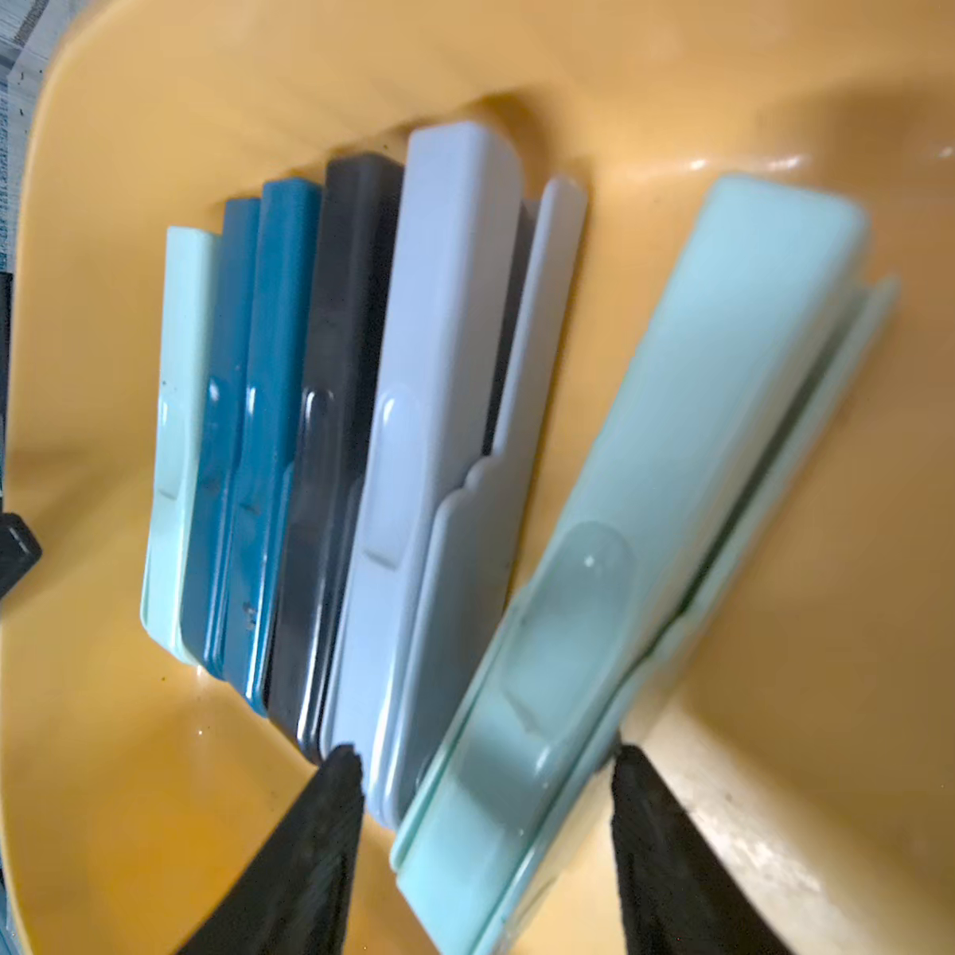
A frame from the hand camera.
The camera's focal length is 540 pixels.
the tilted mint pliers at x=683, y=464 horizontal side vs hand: Right
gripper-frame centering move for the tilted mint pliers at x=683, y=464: 2.8 cm to the right, 5.4 cm up
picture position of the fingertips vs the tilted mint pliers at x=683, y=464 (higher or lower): Lower
